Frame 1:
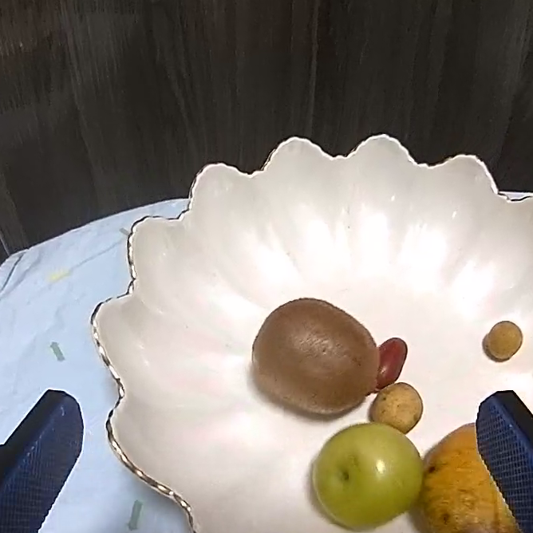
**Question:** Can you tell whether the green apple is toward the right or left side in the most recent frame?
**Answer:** right

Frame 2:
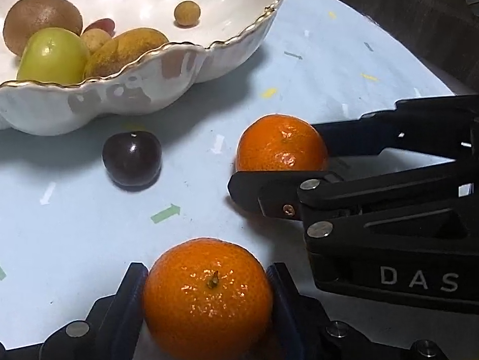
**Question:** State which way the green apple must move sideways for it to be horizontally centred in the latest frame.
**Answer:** right

